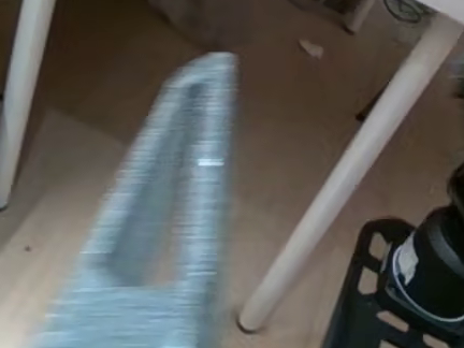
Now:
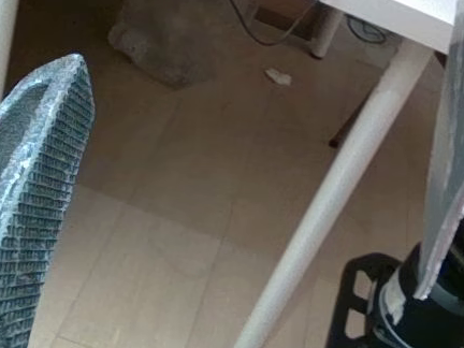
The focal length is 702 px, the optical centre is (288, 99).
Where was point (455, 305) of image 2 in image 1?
out of view
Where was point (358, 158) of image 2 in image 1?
[383, 128]
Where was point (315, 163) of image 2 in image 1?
[339, 135]
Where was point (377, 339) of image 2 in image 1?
[387, 297]
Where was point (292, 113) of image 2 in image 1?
[322, 84]
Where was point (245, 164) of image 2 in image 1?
[272, 130]
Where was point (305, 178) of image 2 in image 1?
[330, 148]
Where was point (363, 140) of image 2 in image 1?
[389, 110]
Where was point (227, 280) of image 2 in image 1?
[246, 239]
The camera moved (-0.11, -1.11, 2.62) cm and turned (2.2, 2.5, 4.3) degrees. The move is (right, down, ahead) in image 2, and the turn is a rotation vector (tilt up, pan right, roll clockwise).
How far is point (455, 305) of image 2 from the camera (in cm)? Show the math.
In image 1: out of view, so can't triangulate
Estimated depth ≈ 59.3 cm
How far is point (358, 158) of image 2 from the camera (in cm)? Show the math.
In image 1: (383, 128)
Lens distortion: small
Without the rotation = (383, 128) rotated by (-2.2, -2.5, -4.3) degrees = (355, 149)
Shift in y = 149 − 158 = -9 px, too small to triangulate
Estimated depth ≈ 89.2 cm
